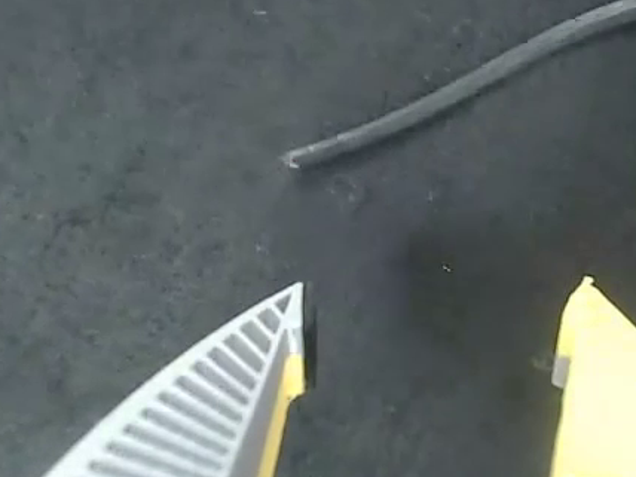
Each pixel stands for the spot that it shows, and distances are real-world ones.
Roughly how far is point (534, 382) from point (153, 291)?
0.313 ft

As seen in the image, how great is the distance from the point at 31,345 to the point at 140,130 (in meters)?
0.058

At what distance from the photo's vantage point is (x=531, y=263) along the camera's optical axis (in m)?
0.163

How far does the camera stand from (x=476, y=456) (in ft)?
0.565

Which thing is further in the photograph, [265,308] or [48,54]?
[48,54]

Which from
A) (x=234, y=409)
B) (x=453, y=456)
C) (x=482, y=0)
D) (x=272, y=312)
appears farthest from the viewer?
(x=453, y=456)

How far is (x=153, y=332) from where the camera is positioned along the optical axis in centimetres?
16.5

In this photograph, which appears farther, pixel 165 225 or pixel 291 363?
pixel 165 225

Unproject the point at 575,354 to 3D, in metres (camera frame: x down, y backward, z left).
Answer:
(0.018, -0.108, -0.041)

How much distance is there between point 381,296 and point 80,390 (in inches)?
2.97

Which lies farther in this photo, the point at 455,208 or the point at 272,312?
the point at 455,208

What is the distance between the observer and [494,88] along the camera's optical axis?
0.155 meters

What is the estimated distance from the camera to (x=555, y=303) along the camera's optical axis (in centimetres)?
16.5

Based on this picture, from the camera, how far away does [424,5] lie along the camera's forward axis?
0.151 metres

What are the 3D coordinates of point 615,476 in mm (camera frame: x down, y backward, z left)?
(28, -81, -35)

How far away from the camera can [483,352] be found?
0.167m

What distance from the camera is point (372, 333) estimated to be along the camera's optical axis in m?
0.166

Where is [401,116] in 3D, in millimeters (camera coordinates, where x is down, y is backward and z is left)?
(-28, -155, -19)

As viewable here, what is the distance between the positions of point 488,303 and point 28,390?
0.368 feet

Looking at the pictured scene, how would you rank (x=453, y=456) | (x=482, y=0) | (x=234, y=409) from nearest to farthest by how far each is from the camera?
(x=234, y=409) < (x=482, y=0) < (x=453, y=456)

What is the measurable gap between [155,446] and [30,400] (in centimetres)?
9.1

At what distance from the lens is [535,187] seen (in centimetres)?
15.9

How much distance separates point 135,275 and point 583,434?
0.108 m
